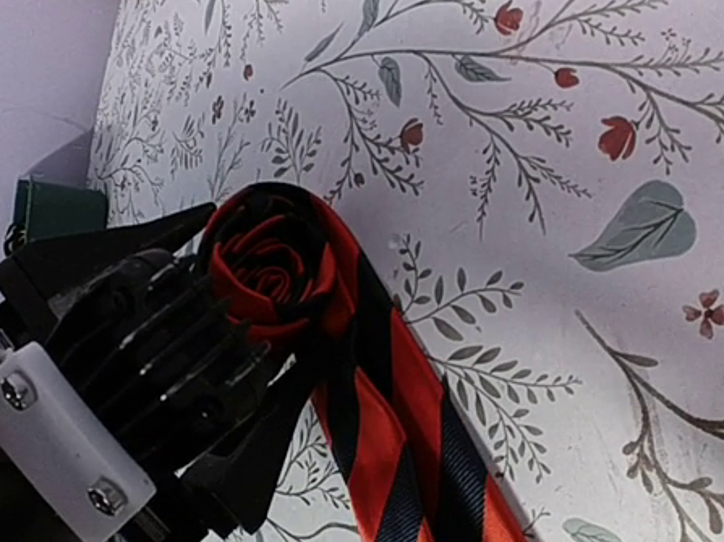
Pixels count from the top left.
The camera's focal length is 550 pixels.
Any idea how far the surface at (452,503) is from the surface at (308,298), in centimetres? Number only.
8.2

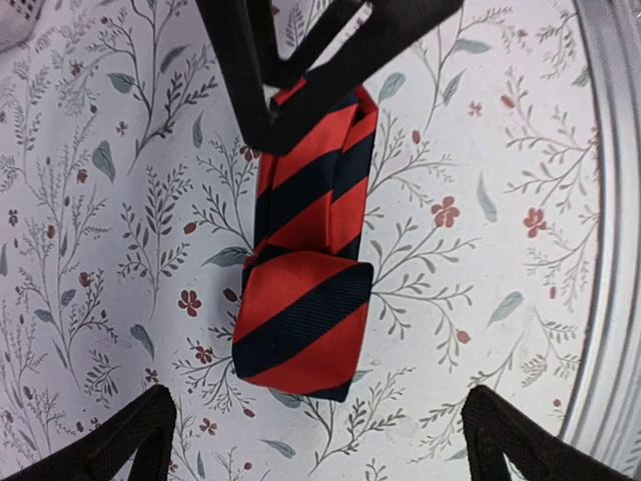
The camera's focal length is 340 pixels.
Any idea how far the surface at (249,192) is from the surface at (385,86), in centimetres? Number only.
10.6

